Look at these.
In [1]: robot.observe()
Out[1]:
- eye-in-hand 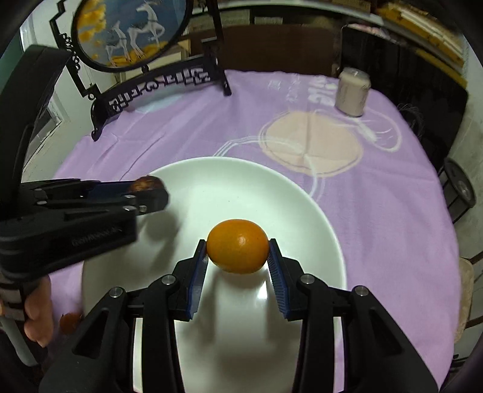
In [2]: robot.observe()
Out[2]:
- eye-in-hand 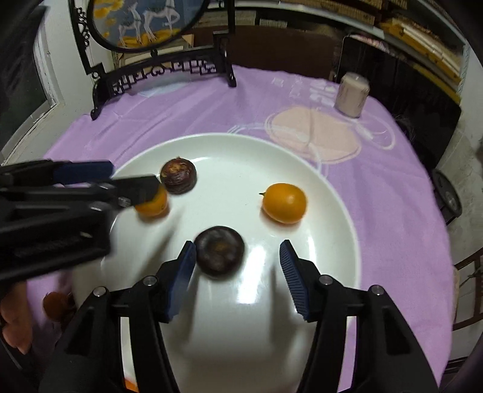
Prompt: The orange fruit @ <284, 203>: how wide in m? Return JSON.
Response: {"value_m": 0.039}

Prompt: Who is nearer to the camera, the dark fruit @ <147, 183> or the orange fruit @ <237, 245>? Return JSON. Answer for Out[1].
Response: {"value": "orange fruit"}

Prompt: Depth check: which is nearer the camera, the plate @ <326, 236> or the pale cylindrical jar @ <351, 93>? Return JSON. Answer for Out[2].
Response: {"value": "plate"}

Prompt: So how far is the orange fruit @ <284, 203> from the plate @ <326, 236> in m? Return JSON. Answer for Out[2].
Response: {"value_m": 0.050}

